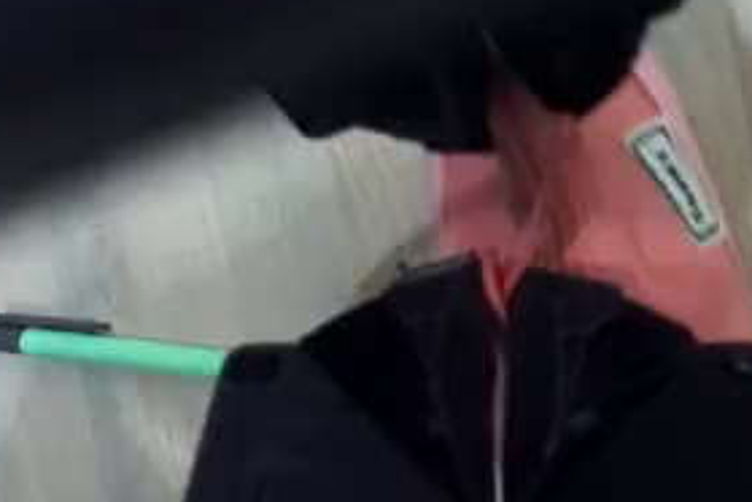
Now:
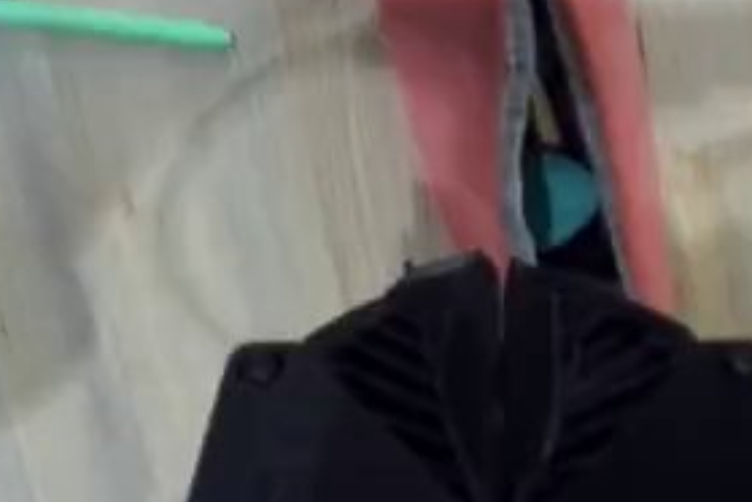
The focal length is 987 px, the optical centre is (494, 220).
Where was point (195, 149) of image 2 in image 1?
hidden
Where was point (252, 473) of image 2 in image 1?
on the gripper
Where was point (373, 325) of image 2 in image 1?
on the gripper
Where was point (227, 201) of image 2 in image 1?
out of view
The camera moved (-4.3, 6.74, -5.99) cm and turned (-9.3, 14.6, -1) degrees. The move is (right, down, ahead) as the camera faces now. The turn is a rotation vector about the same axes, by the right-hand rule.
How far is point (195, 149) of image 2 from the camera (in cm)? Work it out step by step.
Same point in image 1: hidden, so can't triangulate
Depth by eye ≈ 38.9 cm
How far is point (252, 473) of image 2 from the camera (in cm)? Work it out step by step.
Same point in image 1: it moves with the camera, so can't triangulate
Depth by eye ≈ 14.5 cm
